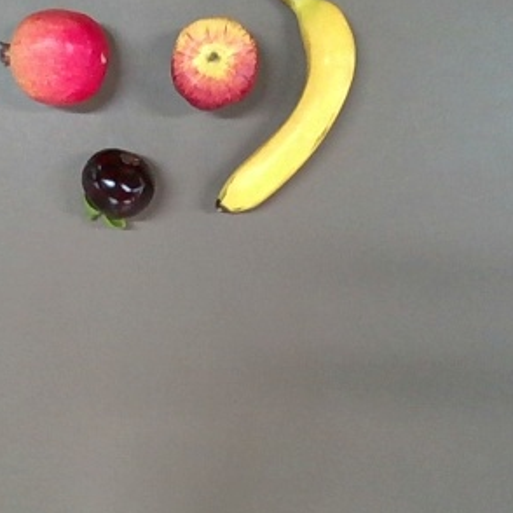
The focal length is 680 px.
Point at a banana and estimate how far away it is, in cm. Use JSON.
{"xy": [306, 100], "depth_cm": 54.0}
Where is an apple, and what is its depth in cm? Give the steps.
Location: (215, 63)
Edge pixels: (215, 18), (215, 109)
Size in pixels = 109 − 18 = 91 px
Real size ≈ 6.6 cm
Distance from the camera = focal length × real size / size in pixels = 680 × 6.6 / 91 = 49.3 cm
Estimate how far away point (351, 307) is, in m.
0.613
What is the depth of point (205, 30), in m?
0.508
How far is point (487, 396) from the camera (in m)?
0.622
